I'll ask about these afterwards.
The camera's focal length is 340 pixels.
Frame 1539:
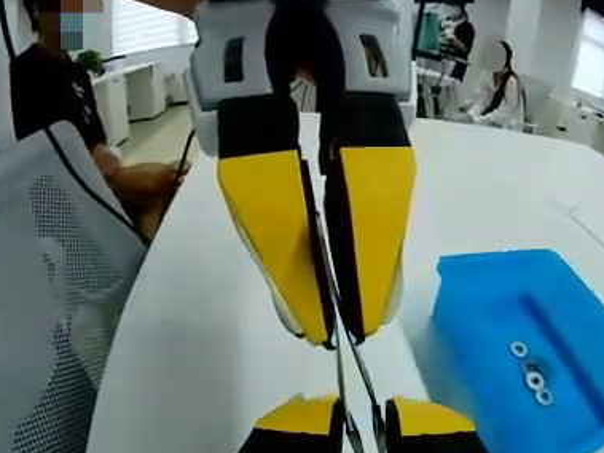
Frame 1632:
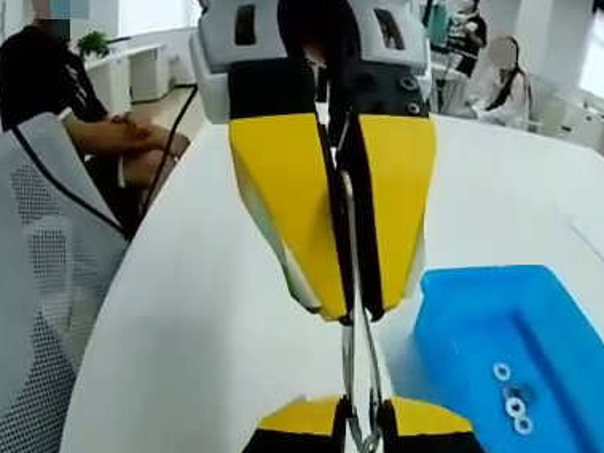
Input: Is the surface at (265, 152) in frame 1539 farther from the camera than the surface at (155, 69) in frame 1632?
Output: no
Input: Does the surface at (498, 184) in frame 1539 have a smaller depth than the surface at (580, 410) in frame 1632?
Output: no
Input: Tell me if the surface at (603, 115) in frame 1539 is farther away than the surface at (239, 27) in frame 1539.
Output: yes
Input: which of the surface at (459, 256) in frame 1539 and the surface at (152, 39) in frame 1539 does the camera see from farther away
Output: surface at (152, 39) in frame 1539
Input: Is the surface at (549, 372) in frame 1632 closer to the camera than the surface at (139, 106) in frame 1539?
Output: yes
